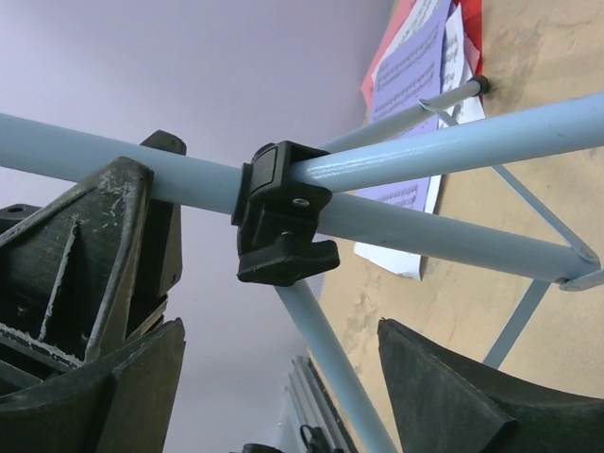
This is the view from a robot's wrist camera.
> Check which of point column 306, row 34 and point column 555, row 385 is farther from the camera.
point column 306, row 34
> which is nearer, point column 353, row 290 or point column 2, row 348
point column 2, row 348
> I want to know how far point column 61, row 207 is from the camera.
around 15.4 cm
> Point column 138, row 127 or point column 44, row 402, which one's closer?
point column 44, row 402
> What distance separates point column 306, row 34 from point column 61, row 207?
around 65.6 cm
